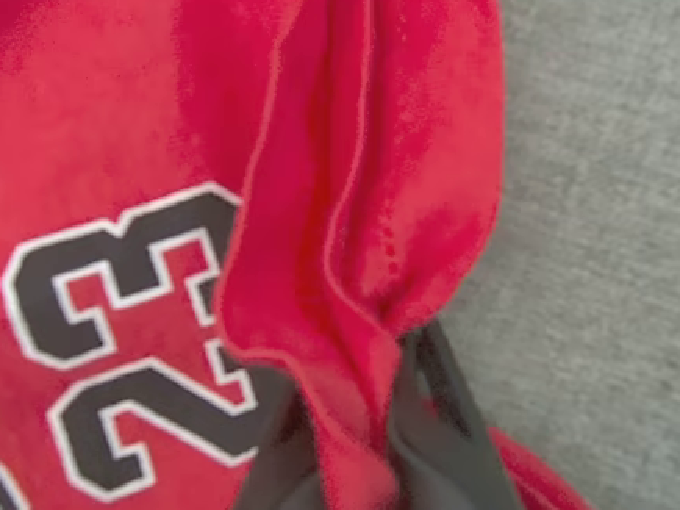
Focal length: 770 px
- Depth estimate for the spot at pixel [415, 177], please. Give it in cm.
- 9.7 cm
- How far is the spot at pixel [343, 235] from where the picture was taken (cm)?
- 9.8 cm
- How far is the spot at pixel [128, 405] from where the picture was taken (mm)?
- 95 mm
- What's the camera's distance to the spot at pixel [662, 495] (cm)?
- 9.5 cm
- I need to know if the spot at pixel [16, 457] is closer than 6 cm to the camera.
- no
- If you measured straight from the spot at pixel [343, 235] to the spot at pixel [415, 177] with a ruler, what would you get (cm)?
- 1.2 cm
